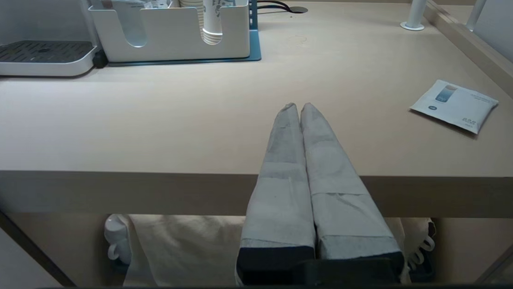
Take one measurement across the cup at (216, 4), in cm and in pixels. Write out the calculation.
Physical span ≈ 5.8 cm
Endpoints: (203, 5), (235, 4)
Apparent span = √((235 - 203)² + (5 - 4)²) = 32 px
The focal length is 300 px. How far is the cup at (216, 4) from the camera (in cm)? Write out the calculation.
Distance from the camera = focal length × physical span / apparent span = 300 × 5.8 / 32 = 54.4 cm
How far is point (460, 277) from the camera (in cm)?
64.3
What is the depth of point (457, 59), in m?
0.62
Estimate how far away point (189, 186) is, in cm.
39.1
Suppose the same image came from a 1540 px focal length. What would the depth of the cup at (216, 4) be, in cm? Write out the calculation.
Distance from the camera = focal length × physical span / apparent span = 1540 × 5.8 / 32 = 279.1 cm
